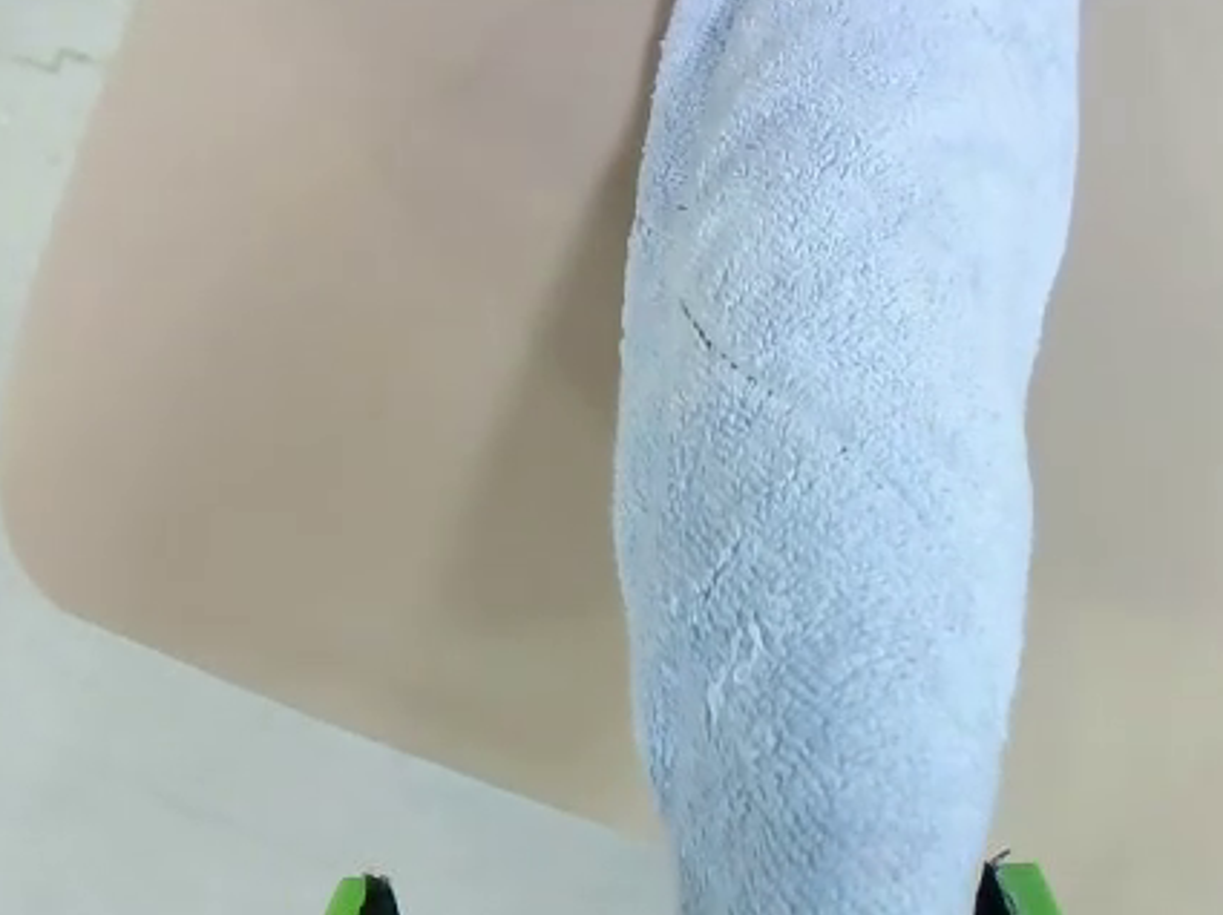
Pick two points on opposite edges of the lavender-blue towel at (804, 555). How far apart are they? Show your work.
Actual span ≈ 6.1 cm
Opposite edges: (617, 534), (1026, 580)
Span in the image = √((1026 - 617)² + (580 - 534)²) = 412 px
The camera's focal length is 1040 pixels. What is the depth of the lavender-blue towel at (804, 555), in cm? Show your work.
Distance = focal length × actual span / span in the image = 1040 × 6.1 / 412 = 15.4 cm
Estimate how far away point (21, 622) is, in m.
1.184
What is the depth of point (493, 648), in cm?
29.3
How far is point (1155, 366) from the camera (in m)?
0.271
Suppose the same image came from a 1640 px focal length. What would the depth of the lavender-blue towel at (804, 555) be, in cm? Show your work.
Distance = focal length × actual span / span in the image = 1640 × 6.1 / 412 = 24.3 cm
